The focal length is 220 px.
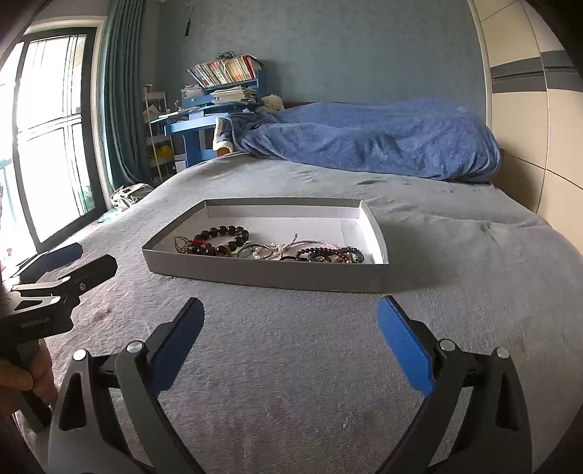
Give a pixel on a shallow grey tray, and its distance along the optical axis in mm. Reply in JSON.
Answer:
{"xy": [262, 275], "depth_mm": 224}

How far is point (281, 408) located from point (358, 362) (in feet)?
0.221

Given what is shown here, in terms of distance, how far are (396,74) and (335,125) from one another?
91.5 centimetres

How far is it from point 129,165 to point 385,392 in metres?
2.190

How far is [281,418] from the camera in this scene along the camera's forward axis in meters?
0.111

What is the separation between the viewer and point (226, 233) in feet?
1.134

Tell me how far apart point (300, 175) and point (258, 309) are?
55.4 cm

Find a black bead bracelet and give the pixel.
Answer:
(222, 232)

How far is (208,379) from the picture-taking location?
0.447 ft

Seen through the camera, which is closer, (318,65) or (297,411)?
(297,411)

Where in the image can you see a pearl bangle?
[261, 252]

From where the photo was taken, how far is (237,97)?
3.705 feet

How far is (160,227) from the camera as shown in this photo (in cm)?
38.4

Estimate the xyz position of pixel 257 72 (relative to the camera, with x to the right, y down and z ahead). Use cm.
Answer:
(-24.3, -127.9, 136.3)

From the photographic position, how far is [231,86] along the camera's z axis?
1429 mm

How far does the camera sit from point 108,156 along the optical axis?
1326mm

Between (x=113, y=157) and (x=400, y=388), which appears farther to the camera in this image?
(x=113, y=157)

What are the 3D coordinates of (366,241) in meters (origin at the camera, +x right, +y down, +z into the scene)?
(0.109, 0.004, 0.302)

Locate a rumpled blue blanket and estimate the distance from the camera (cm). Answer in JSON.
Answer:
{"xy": [372, 137], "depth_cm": 85.3}

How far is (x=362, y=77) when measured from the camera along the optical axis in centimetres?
130.4

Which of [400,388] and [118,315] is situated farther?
[118,315]
